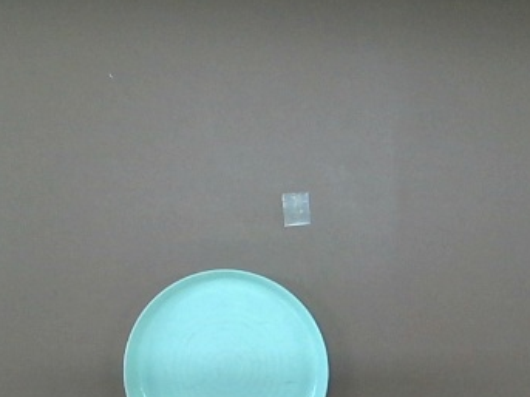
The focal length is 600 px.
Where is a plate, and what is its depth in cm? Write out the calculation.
Position in the image: (226, 354)
Endpoints: (124, 370), (328, 370)
Apparent size = 328 - 124 = 204 px
True size ~ 18.6 cm
Depth = focal length * true size / apparent size = 600 * 18.6 / 204 = 54.7 cm
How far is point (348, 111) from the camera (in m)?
0.544
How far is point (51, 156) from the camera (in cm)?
55.1
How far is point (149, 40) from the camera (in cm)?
54.6
